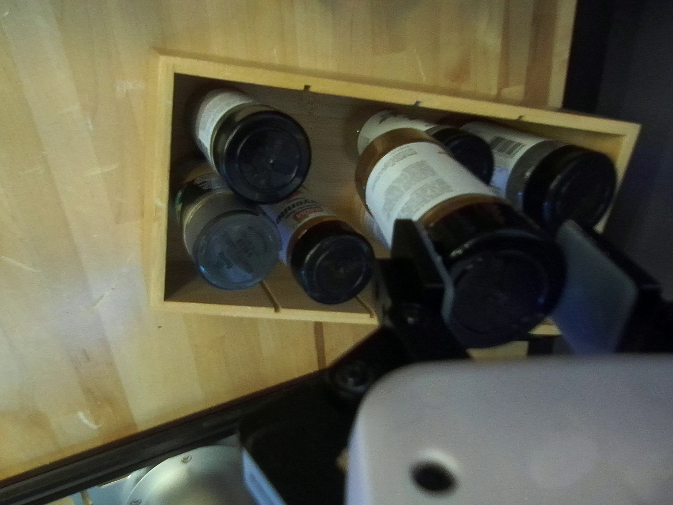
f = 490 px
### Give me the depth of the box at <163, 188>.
~25.8 centimeters

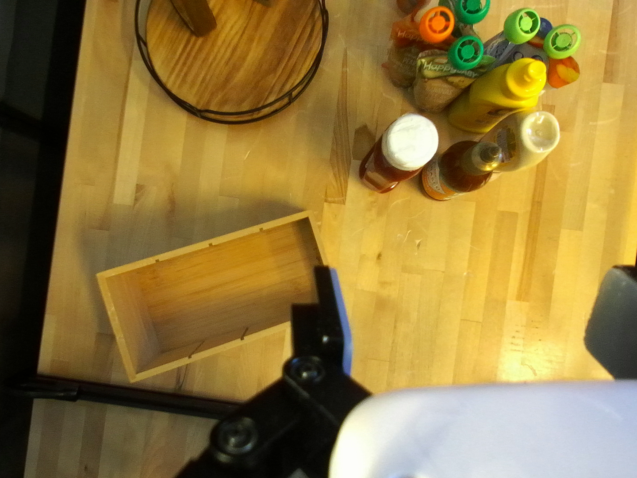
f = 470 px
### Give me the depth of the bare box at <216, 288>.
~60.3 centimeters

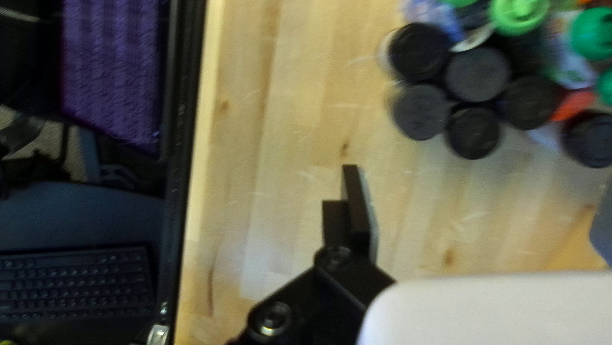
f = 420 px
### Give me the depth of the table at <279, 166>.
~46.6 centimeters

